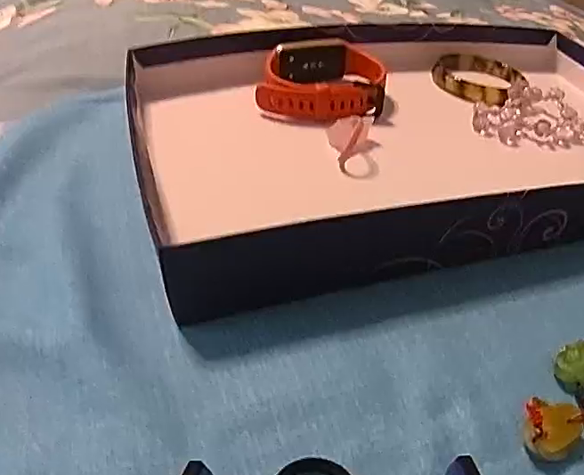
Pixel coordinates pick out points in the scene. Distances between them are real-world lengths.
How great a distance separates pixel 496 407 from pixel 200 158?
167 mm

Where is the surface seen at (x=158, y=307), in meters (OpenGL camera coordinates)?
(-0.044, -0.022, -0.176)

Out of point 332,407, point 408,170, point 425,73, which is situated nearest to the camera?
point 332,407

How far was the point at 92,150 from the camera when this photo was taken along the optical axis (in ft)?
0.84

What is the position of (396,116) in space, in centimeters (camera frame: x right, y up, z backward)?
(5.4, 6.5, -28.2)

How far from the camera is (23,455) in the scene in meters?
0.13

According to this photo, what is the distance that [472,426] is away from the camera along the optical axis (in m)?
0.14

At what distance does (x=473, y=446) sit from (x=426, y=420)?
1.5 cm

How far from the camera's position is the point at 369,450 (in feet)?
0.45

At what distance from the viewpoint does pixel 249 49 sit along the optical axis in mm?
305

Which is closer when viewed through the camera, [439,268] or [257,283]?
[257,283]

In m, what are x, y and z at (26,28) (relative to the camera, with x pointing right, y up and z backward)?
(-0.325, 0.268, -0.586)

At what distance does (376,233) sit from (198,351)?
66 mm

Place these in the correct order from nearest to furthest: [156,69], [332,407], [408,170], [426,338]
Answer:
[332,407], [426,338], [408,170], [156,69]

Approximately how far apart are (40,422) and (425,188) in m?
0.17

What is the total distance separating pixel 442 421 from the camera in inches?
5.60

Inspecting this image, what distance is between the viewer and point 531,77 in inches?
13.76

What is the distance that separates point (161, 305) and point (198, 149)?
0.10 metres

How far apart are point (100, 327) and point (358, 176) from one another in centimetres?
12.6

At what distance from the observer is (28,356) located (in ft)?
0.52

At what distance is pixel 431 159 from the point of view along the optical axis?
0.820 ft

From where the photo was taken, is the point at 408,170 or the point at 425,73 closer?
the point at 408,170

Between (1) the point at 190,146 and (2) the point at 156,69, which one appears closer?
(1) the point at 190,146
